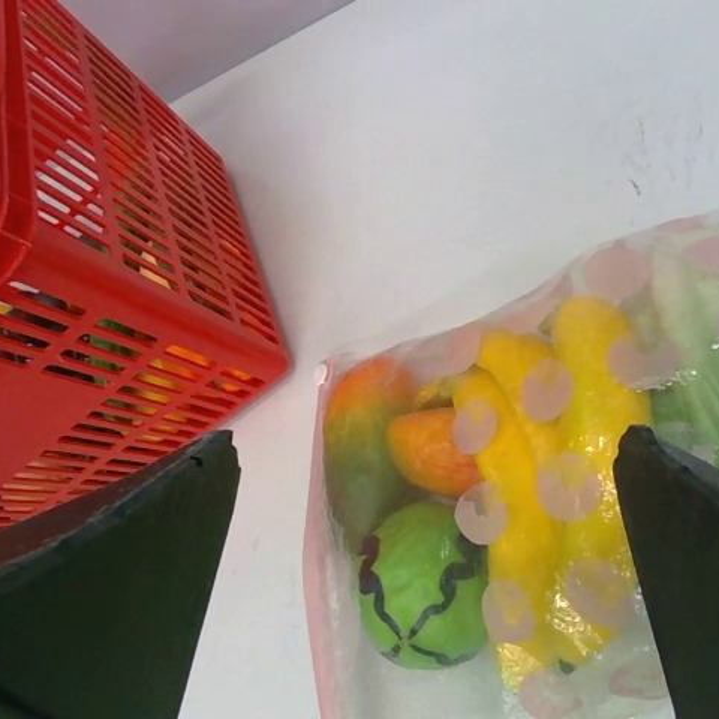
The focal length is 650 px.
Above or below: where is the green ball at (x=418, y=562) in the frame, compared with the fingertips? below
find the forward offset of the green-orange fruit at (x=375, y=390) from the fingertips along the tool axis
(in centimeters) 15.1
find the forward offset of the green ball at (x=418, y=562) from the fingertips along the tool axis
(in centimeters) 3.9
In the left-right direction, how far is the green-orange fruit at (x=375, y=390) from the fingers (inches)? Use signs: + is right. -1.3
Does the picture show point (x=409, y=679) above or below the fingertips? below
